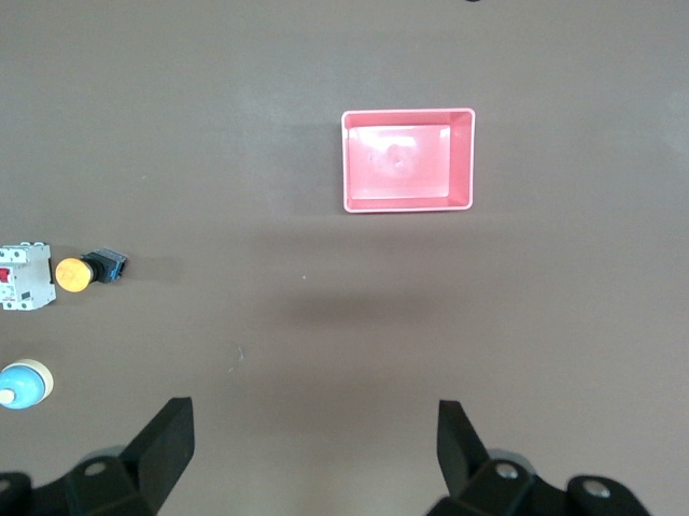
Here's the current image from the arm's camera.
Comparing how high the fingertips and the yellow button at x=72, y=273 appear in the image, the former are lower.
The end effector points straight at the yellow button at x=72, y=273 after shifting 29.6 centimetres left and 0.9 centimetres up.
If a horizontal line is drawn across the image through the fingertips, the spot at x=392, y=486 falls below it.
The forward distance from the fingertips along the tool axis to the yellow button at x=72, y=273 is 30.8 centimetres.
